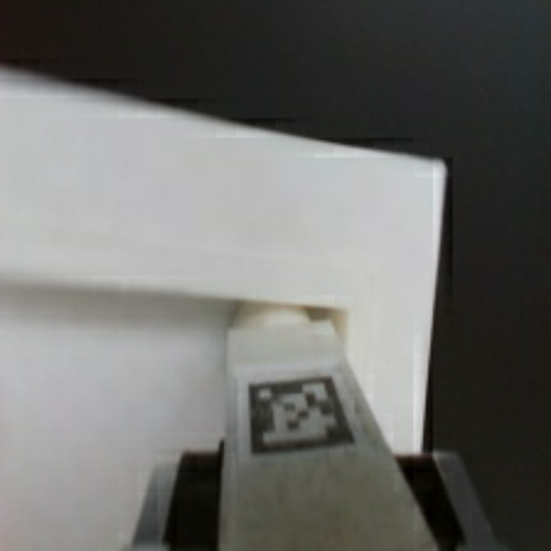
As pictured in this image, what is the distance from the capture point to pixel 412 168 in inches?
4.52

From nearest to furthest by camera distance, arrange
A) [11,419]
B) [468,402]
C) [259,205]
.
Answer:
[259,205] < [11,419] < [468,402]

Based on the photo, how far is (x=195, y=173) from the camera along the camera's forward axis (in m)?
0.107

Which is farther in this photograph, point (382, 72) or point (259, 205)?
point (382, 72)

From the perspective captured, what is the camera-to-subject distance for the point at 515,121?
148 mm

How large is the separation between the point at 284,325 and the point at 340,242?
0.022m

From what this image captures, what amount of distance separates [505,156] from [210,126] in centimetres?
11.4

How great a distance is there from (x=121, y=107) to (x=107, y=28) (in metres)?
0.034

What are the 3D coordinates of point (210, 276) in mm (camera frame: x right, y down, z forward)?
(-20, 1, 111)

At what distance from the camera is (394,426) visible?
12.4 centimetres

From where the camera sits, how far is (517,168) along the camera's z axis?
0.151m

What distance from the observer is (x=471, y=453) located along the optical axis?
163 mm

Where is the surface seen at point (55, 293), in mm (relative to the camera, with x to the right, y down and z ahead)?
(-76, 4, 133)

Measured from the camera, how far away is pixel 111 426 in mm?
141

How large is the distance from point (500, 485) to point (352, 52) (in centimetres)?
12.1

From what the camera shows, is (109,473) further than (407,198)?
Yes

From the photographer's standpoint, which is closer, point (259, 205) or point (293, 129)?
point (259, 205)

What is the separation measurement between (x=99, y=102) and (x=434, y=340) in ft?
0.416

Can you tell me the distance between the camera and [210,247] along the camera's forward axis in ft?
0.360

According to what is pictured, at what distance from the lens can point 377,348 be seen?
0.393 feet

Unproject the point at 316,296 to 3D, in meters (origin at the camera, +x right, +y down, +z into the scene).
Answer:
(0.011, 0.004, 0.116)

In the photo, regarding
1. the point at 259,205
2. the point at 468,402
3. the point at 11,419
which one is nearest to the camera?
the point at 259,205

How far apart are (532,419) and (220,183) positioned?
0.145m
